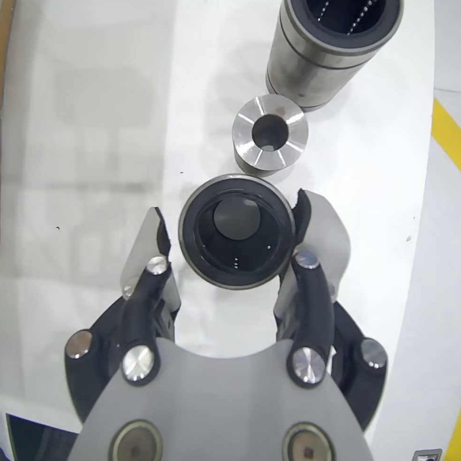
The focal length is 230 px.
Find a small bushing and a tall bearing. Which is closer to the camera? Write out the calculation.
Small bushing: pixel (269, 134), depth ≈ 11.5 cm
Tall bearing: pixel (329, 43), depth ≈ 8.6 cm
Compare the depths: 8.6 < 11.5
Closer to the camera: tall bearing
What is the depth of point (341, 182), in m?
0.157
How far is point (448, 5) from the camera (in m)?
0.682
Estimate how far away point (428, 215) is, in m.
0.723
